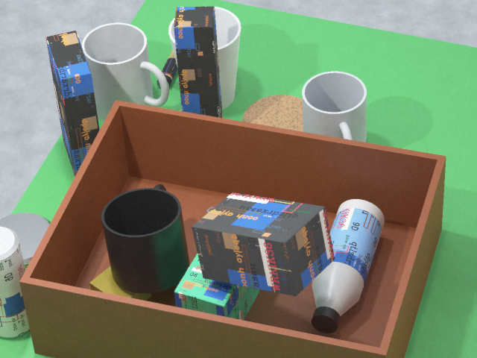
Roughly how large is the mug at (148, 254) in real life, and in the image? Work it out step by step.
Real size ≈ 12.0 cm
Opposite edges: (136, 189), (156, 291)
Size in the image = sqrt((156 - 136)^2 + (291 - 189)^2) = 104 px
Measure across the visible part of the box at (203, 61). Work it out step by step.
Real size ≈ 4.9 cm
Opposite edges: (178, 63), (218, 60)
Size in the image = sqrt((218 - 178)^2 + (63 - 60)^2) = 40 px
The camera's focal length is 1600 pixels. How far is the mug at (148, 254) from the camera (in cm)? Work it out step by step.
Distance from the camera = focal length * real size / size in the image = 1600 * 12.0 / 104 = 184.6 cm
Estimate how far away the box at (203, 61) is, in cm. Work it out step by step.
Distance from the camera = focal length * real size / size in the image = 1600 * 4.9 / 40 = 196.0 cm
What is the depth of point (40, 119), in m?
3.449
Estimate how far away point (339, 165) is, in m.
1.867
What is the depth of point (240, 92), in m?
2.095
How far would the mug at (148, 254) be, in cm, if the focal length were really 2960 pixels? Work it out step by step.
Distance from the camera = focal length * real size / size in the image = 2960 * 12.0 / 104 = 341.5 cm
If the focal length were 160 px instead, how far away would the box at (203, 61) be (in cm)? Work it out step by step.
Distance from the camera = focal length * real size / size in the image = 160 * 4.9 / 40 = 19.6 cm
